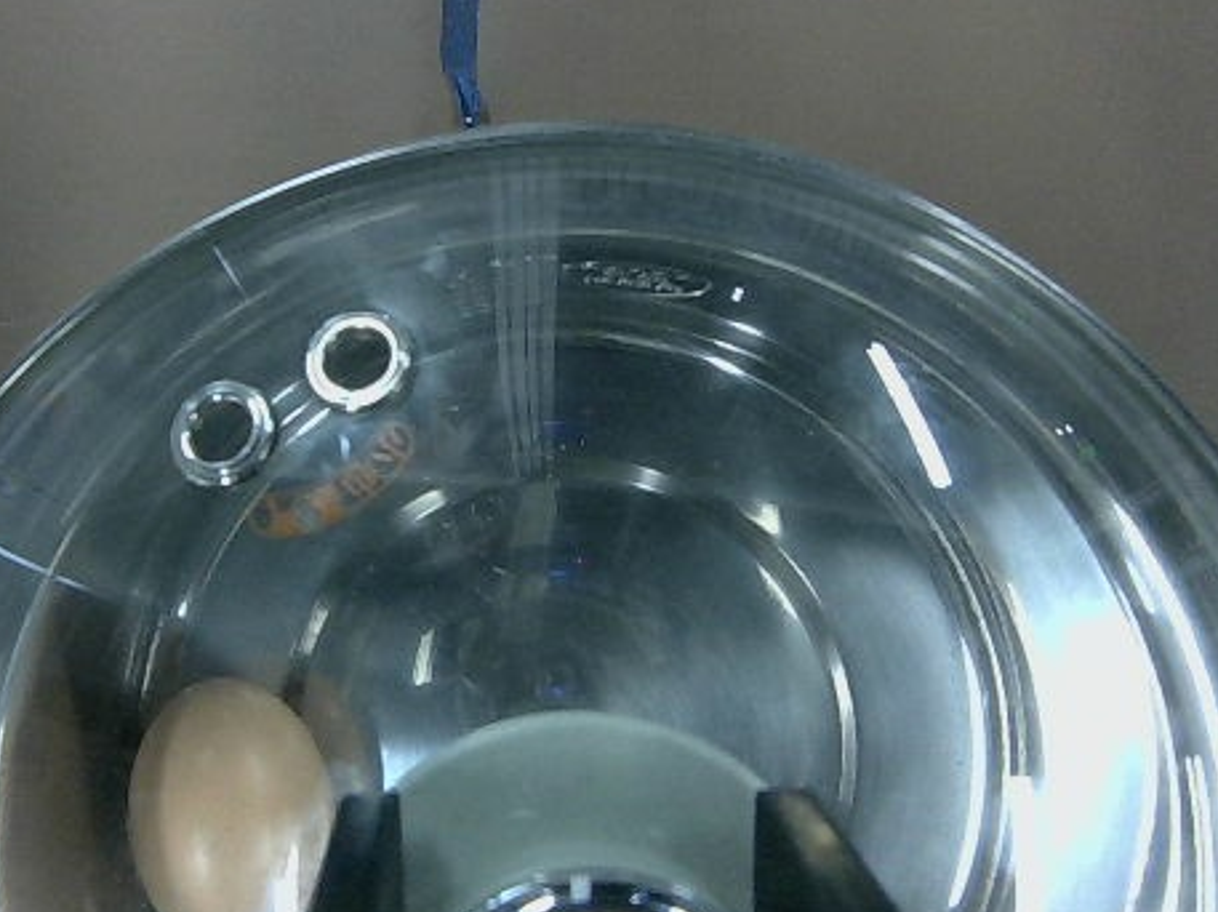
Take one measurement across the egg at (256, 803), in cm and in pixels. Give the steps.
Actual span ~ 4.4 cm
Endpoints: (130, 822), (333, 792)
Span in the image = sqrt((333 - 130)**2 + (822 - 792)**2) = 205 px
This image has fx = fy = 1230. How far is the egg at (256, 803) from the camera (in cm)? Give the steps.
Depth = focal length * actual span / span in the image = 1230 * 4.4 / 205 = 26.4 cm
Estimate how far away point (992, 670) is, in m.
0.250
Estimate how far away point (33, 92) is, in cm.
34.3
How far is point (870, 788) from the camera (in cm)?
27.7
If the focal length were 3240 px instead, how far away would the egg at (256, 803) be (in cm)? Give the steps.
Depth = focal length * actual span / span in the image = 3240 * 4.4 / 205 = 69.5 cm
